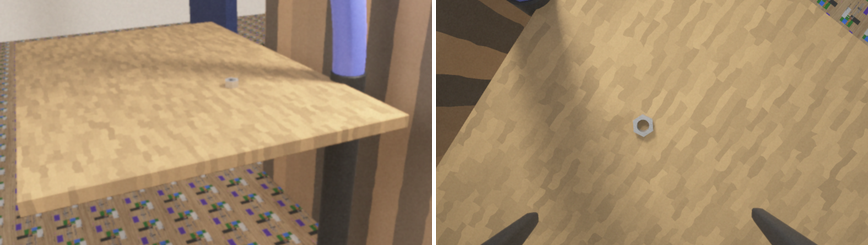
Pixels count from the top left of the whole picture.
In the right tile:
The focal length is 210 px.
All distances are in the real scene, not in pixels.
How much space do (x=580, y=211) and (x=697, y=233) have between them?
8.47 inches

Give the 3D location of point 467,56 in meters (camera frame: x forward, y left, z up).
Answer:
(0.589, 0.524, 0.187)

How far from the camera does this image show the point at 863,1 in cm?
106.2

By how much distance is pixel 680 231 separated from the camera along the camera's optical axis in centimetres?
38.3

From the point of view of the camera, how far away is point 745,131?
0.362 metres

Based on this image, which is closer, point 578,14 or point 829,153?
point 578,14

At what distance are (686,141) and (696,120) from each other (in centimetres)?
4.1

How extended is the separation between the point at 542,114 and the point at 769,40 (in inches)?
15.91

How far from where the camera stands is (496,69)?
0.718 meters

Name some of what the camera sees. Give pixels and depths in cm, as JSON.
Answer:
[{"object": "nut", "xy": [639, 131], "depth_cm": 34.4}]

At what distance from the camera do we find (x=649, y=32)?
343 mm

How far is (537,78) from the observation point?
351 mm

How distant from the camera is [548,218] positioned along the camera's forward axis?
38.0cm

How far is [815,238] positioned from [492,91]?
62.8 centimetres

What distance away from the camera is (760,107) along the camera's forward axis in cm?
35.7

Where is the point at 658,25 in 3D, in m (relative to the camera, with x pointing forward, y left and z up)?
(0.341, -0.012, 0.160)

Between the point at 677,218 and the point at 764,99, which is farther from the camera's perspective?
the point at 677,218
